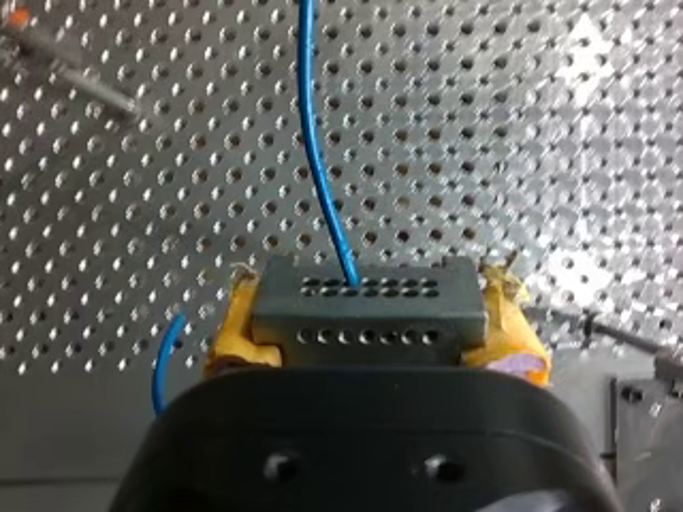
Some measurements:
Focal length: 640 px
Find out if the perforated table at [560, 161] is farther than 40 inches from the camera Nope.
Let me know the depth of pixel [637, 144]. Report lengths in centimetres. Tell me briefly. The depth of pixel [637, 144] is 38.2 centimetres.
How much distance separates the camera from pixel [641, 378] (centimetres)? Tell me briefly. In camera coordinates, pixel [641, 378] has a depth of 38.6 centimetres.
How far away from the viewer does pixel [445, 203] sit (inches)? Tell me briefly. The estimated depth of pixel [445, 203] from the camera is 15.2 inches.
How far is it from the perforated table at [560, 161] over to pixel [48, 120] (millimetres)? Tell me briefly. The segment joining the perforated table at [560, 161] and pixel [48, 120] has a length of 305 millimetres.
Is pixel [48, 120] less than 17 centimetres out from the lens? Nope.
